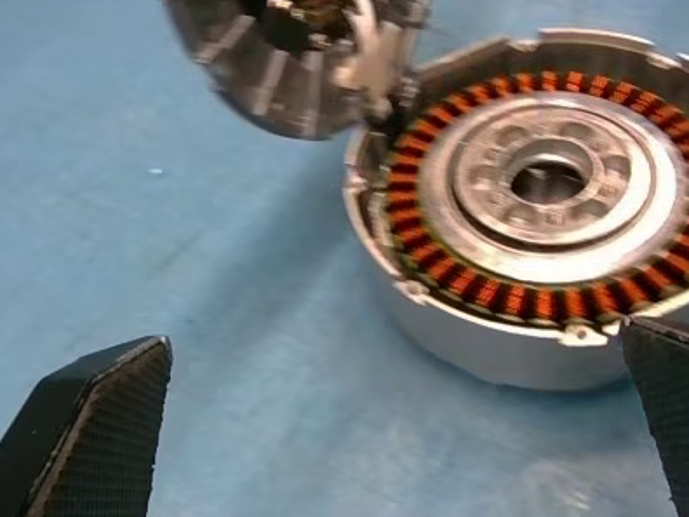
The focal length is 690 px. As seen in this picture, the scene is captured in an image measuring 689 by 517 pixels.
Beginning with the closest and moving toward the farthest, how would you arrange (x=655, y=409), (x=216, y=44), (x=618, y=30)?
(x=655, y=409) → (x=216, y=44) → (x=618, y=30)

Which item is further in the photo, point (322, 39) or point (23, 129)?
point (23, 129)

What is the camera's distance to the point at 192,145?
0.731 ft

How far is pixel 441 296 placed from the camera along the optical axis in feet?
0.471

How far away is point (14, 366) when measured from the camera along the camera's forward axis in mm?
182

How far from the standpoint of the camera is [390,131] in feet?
0.580

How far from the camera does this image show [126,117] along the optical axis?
0.236 meters

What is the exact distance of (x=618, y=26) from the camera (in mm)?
226

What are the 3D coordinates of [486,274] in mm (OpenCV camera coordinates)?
(30, 3, 146)

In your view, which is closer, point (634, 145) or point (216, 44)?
point (216, 44)

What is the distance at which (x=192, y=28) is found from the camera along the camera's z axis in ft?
0.408

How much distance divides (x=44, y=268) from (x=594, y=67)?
16.4cm

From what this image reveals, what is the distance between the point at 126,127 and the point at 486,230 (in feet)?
0.456

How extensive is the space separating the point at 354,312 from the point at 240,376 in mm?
33

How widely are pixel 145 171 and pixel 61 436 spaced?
158 mm

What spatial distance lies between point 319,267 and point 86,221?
0.254ft

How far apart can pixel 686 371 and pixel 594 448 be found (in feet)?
0.227

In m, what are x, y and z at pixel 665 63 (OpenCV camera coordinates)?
(0.078, -0.048, 0.168)

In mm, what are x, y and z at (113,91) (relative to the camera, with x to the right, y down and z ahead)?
(-83, -60, 245)

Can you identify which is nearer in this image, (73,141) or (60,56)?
(73,141)

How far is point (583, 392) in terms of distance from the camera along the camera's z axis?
0.513 ft

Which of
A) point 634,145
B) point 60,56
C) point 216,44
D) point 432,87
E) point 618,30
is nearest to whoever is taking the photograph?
point 216,44

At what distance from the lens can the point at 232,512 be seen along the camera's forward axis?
0.152 m
